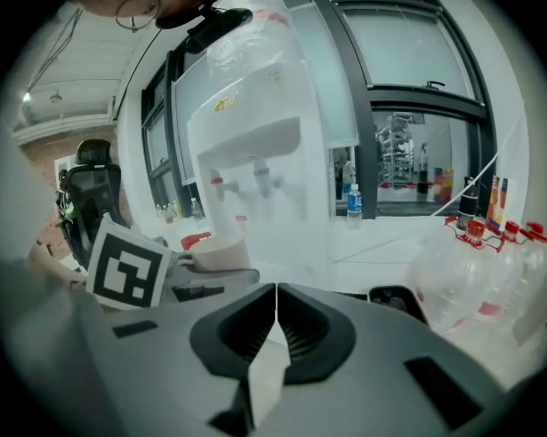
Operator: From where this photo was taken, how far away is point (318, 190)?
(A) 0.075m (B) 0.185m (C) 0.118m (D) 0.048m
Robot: B
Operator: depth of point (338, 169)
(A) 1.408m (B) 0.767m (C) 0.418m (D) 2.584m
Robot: B
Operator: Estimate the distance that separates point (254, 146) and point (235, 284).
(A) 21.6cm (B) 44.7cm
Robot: A
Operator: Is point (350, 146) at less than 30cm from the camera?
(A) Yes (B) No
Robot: B
